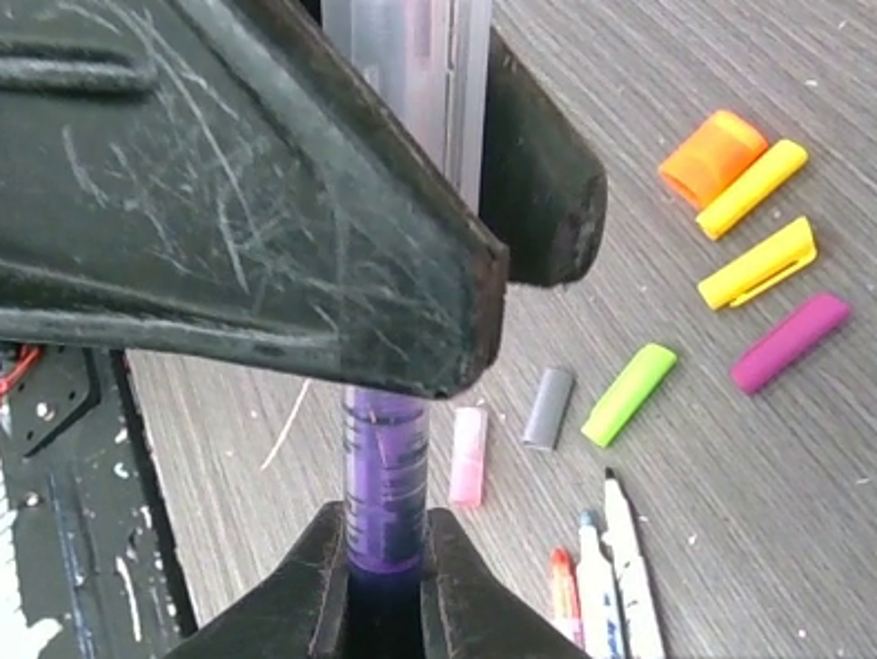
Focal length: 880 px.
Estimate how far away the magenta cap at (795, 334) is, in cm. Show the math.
Physical span ≈ 4.2 cm
Endpoints: (736, 384), (840, 298)
Apparent span = √((840 − 736)² + (384 − 298)²) = 135 px
Distance from the camera = focal length × physical span ÷ apparent span = 880 × 4.2 ÷ 135 = 27.4 cm
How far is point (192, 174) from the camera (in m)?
0.075
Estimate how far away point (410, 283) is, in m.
0.071
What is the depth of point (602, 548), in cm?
31.0
